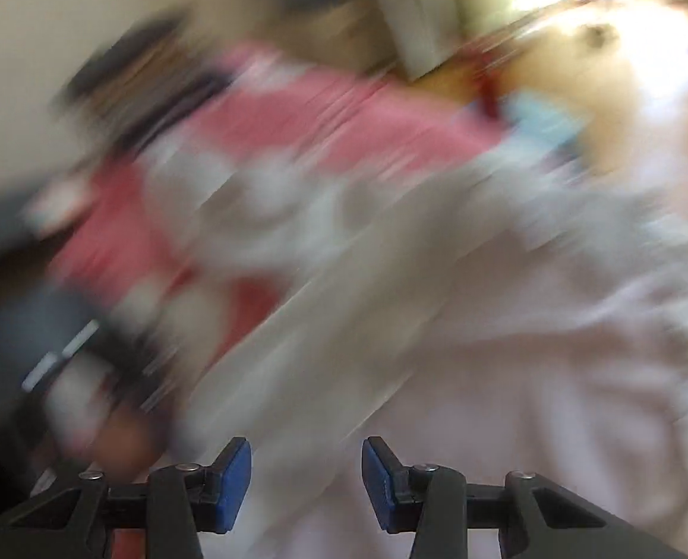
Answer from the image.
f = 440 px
### What distance separates the spot at pixel (337, 0) from the camera?
A. 138.3 centimetres B. 90.3 centimetres
A

### How far is the spot at pixel (275, 103) located from the spot at pixel (140, 302)?
A. 20.6 centimetres B. 57.2 centimetres C. 34.3 centimetres D. 95.2 centimetres
C

### Quick check: how far is the spot at pixel (485, 52) from the spot at pixel (337, 0)?
A. 100.2 centimetres B. 149.7 centimetres C. 67.1 centimetres
A

